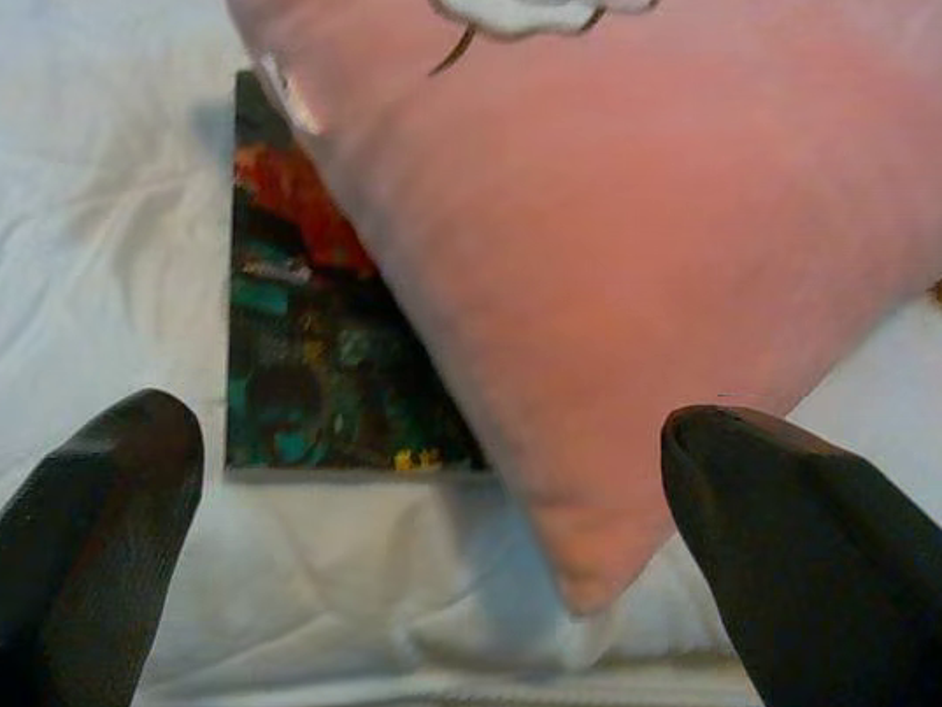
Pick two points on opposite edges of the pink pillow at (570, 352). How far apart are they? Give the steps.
Physical size ~ 17.9 cm
Edge pixels: (570, 39), (570, 600)
Size in pixels = 600 - 39 = 561 px
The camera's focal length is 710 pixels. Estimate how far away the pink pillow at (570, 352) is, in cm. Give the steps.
Distance = focal length * physical size / size in pixels = 710 * 17.9 / 561 = 22.7 cm
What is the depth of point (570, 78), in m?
0.221
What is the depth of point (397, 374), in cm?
30.1
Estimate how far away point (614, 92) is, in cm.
22.1
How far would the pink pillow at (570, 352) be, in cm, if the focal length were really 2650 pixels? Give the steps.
Distance = focal length * physical size / size in pixels = 2650 * 17.9 / 561 = 84.6 cm
